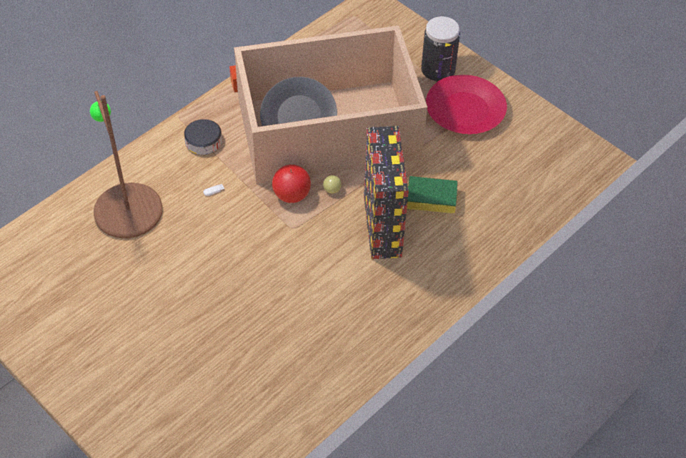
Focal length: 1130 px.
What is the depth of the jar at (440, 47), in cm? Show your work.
True size ~ 15.1 cm
Edges: (436, 80), (444, 17)
Apparent size = sqrt((444 - 436)**2 + (80 - 17)**2) = 64 px
Depth = focal length * true size / apparent size = 1130 * 15.1 / 64 = 266.6 cm
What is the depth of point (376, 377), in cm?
221.6
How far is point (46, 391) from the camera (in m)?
2.187
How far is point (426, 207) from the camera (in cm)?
245.9
